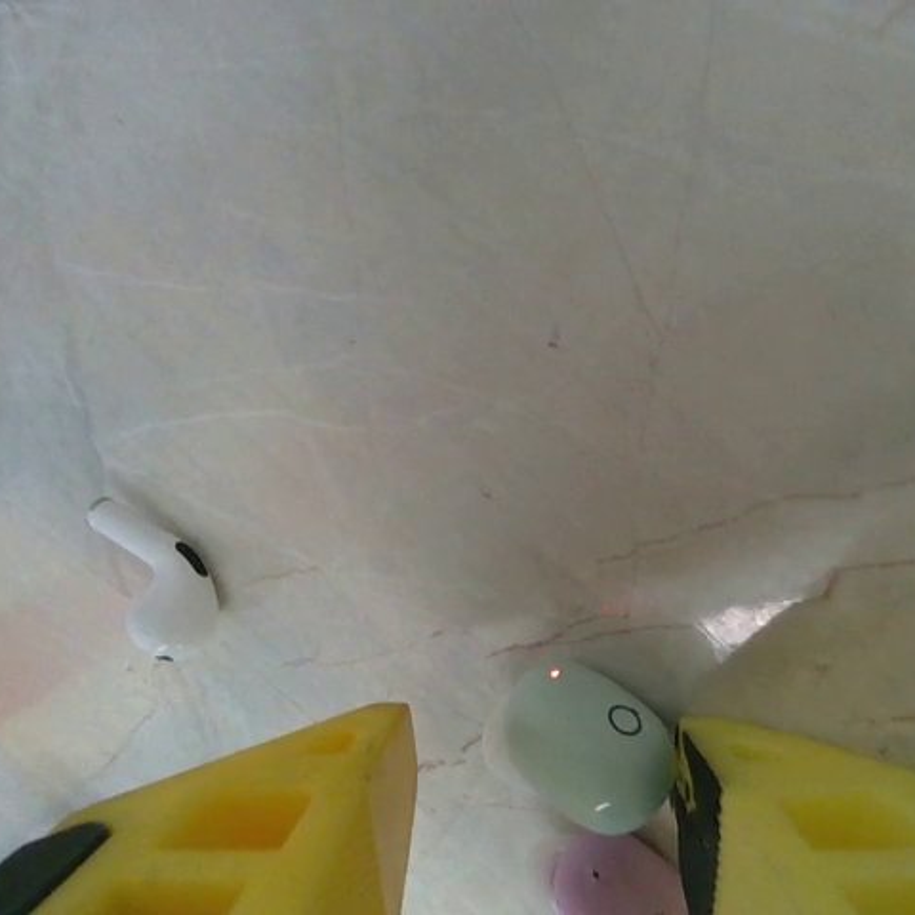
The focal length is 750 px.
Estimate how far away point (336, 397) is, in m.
0.10
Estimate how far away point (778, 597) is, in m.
0.07
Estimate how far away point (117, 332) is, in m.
0.12
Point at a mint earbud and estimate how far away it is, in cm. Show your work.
Location: (593, 738)
Edge pixels: (502, 696), (665, 794)
Size in pixels = √((665 − 502)² + (794 − 696)²) = 190 px
Real size ≈ 2.3 cm
Depth = focal length × real size ÷ size in pixels = 750 × 2.3 ÷ 190 = 9.1 cm
